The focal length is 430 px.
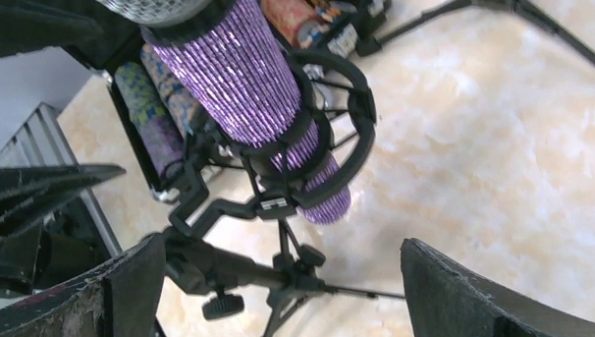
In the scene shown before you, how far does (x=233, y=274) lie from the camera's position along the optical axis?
0.229 meters

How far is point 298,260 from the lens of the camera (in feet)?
1.006

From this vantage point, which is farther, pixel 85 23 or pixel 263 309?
pixel 263 309

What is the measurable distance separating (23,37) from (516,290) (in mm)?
354

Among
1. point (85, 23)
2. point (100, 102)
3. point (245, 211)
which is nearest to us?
point (245, 211)

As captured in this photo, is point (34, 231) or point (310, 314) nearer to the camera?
point (310, 314)

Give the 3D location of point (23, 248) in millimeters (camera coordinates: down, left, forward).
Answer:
(72, 249, 377)

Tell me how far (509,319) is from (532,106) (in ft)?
0.969

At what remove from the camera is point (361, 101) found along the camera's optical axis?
0.203 meters

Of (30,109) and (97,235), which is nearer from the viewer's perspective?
(97,235)

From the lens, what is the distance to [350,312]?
13.19 inches

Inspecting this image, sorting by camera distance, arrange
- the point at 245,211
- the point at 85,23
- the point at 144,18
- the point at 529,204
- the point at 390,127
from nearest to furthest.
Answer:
the point at 144,18 → the point at 245,211 → the point at 85,23 → the point at 529,204 → the point at 390,127

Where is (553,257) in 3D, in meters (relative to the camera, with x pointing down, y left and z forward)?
(0.061, -0.174, 0.286)

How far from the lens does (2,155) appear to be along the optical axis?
65.9 centimetres

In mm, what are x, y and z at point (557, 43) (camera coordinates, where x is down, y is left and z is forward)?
(-97, -202, 334)

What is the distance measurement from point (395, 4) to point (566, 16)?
0.479ft

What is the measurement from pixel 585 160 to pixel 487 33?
133 mm

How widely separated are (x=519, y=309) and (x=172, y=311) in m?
0.387

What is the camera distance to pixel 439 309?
10.9 centimetres

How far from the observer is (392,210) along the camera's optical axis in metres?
0.348

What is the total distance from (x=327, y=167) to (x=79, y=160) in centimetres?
46.5

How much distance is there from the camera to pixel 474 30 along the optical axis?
36.9 centimetres

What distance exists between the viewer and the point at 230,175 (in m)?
0.439
